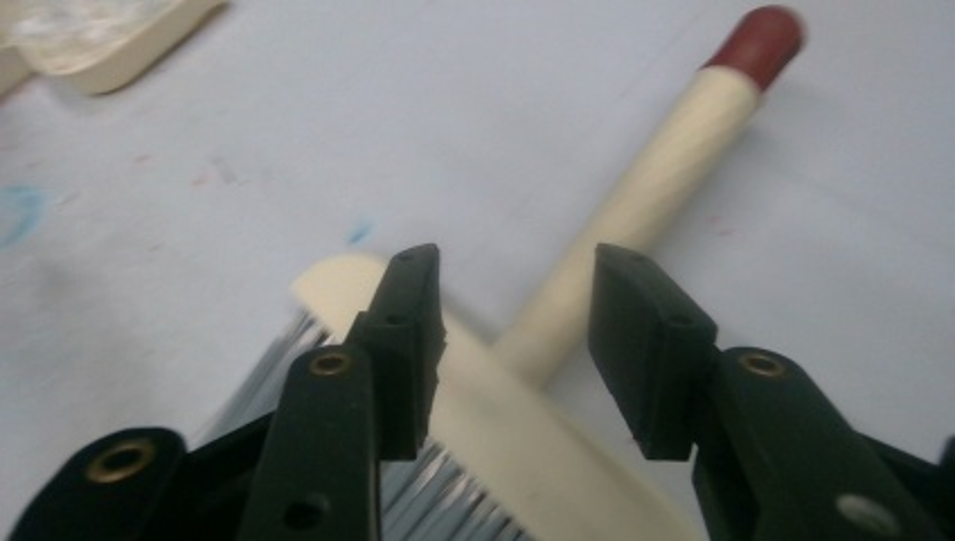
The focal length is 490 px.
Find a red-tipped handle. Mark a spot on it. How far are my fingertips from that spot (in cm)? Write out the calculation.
Where the fingertips would meet: pixel (515, 307), depth ~ 11.2 cm
Red-tipped handle: pixel (753, 39), depth ~ 16.7 cm
Ahead = object depth - fingertip depth = 16.7 - 11.2 = 5.5 cm
Right of the fingertips ~ 8.6 cm
Down from the fingertips ~ -8.8 cm
Distance = sqrt(ahead**2 + right**2 + down**2) = sqrt(5.5**2 + 8.6**2 + (-8.8)**2) = 13.5 cm
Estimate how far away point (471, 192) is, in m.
0.202
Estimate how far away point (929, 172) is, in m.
0.167
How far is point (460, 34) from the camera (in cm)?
24.1
